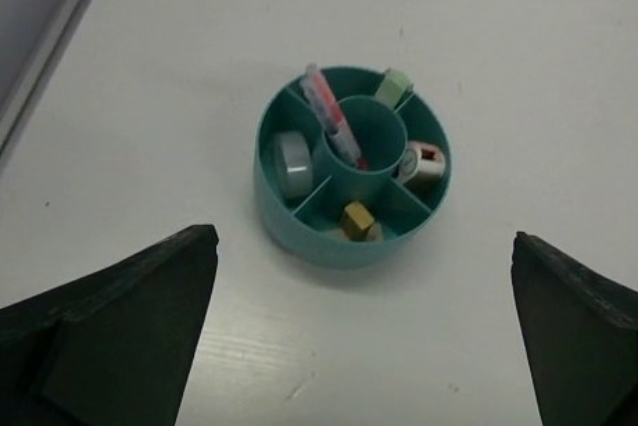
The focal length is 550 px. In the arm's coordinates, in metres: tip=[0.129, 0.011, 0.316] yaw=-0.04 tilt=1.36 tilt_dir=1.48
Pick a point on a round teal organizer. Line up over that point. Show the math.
Round teal organizer: pixel (297, 224)
Spot straight below the gripper: (269, 379)
Gap right in the picture ≈ 0.001 m
Gap up in the picture ≈ 0.090 m
Picture right, in the arm's axes = (cos(yaw), sin(yaw)) = (cos(-0.04), sin(-0.04)) = (0.999, -0.040)
Picture up, in the arm's axes = (-sin(yaw), cos(yaw)) = (0.040, 0.999)
Move = gap right × picture right + gap up × picture up = 0.001 × (0.999, -0.040) + 0.090 × (0.040, 0.999) = (0.005, 0.090) m
New position = tip + move = (0.129, 0.011) + (0.005, 0.090) = (0.134, 0.101) m
Length of the move = √(0.005² + 0.090²) = 0.090 m
Lined up before the move (within 0.02 m)? 0.090 ≥ 0.02, so no
